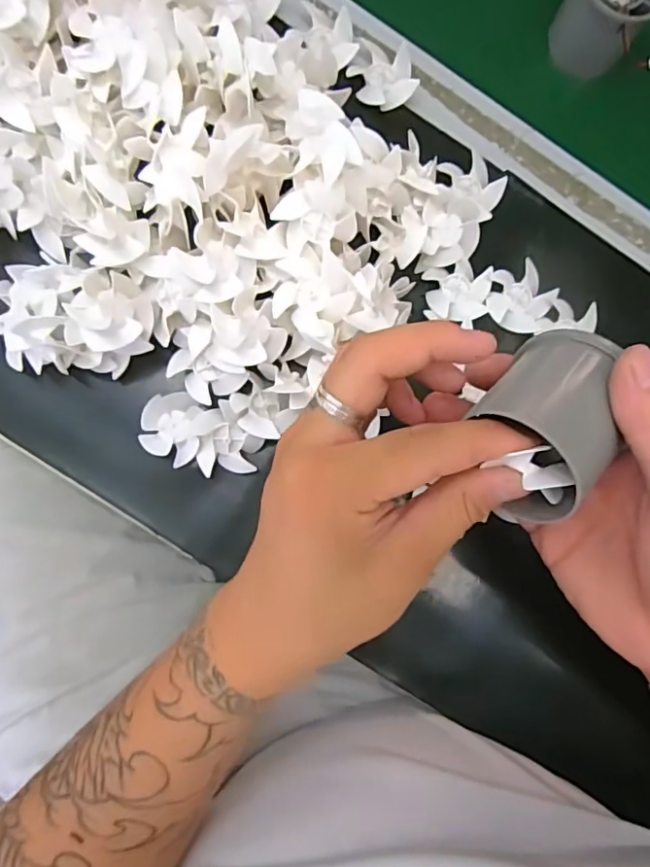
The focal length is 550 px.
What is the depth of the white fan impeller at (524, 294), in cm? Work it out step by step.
Opposite edges: (526, 258), (525, 334)
Actual span ~ 4.6 cm
Span in the image = sqrt((526 - 525)**2 + (334 - 258)**2) = 76 px
Distance from the camera = focal length * actual span / span in the image = 550 * 4.6 / 76 = 33.3 cm
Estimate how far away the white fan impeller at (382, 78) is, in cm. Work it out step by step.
Opposite edges: (371, 41), (371, 106)
Actual span ~ 4.0 cm
Span in the image = 106 - 41 = 65 px
Distance from the camera = focal length * actual span / span in the image = 550 * 4.0 / 65 = 33.8 cm
